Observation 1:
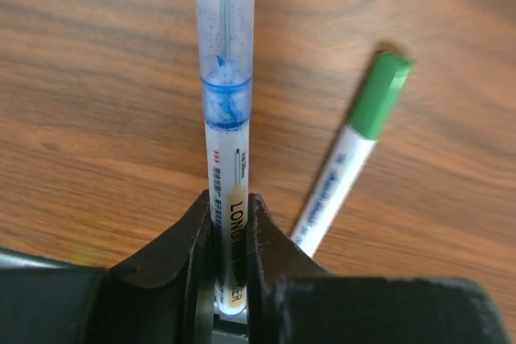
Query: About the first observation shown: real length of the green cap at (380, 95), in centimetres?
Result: 3.1
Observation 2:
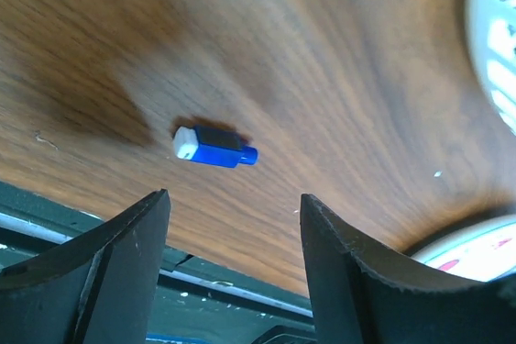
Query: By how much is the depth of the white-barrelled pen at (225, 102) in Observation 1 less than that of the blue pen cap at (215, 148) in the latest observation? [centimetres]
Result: 7.3
